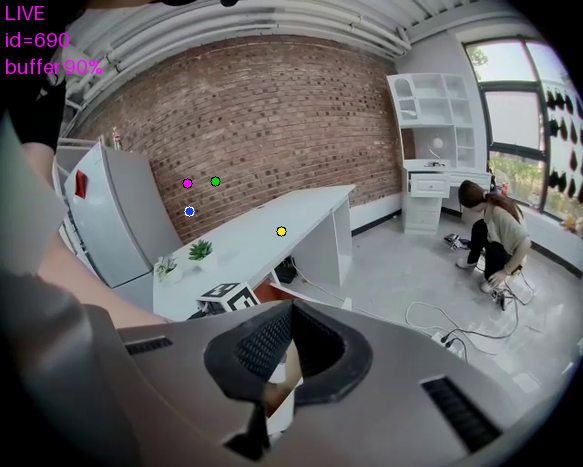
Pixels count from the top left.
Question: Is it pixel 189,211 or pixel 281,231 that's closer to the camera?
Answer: I'd say pixel 281,231.

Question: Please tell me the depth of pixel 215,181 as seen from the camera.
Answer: Close to 108.6cm.

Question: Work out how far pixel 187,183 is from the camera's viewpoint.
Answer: It's 101.1cm away.

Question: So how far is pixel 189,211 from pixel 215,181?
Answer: About 37.4cm.

